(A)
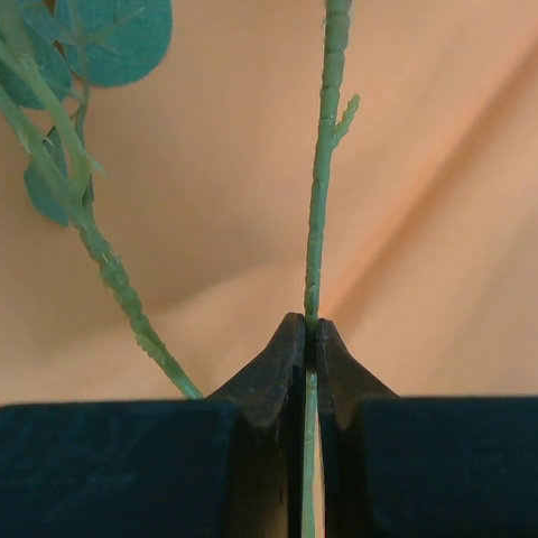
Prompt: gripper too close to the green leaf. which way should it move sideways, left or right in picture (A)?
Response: right

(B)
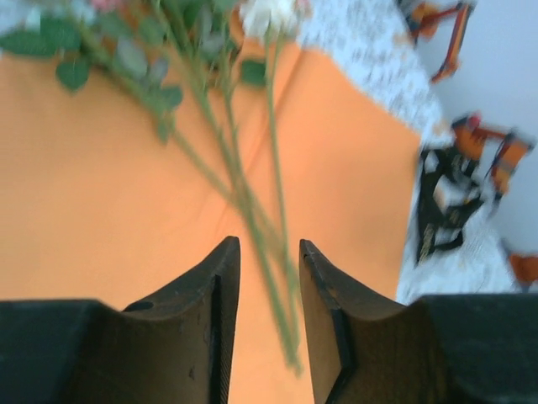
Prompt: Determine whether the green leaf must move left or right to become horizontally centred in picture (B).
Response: right

